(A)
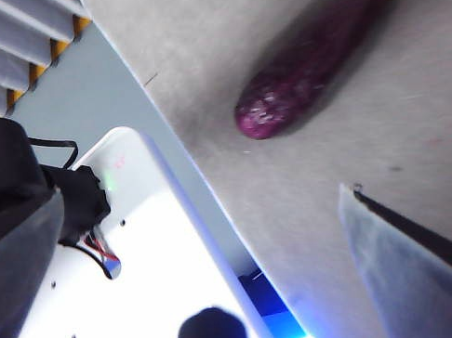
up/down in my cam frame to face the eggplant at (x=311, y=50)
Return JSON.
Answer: {"estimate": "up"}
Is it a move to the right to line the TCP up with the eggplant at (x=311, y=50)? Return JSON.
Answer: {"estimate": true}
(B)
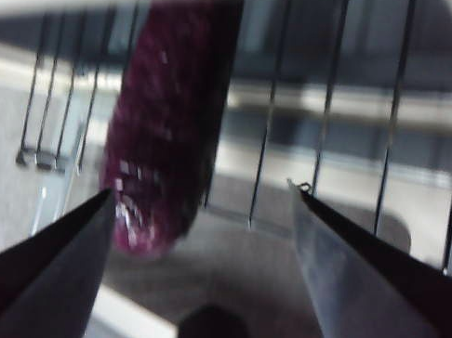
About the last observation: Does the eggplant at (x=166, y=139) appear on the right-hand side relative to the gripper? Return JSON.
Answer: {"estimate": false}
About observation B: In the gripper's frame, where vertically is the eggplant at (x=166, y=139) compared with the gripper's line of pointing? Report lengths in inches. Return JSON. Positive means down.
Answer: {"down_in": -0.3}
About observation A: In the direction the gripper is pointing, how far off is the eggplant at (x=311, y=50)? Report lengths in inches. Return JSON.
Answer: {"estimate_in": 6.8}
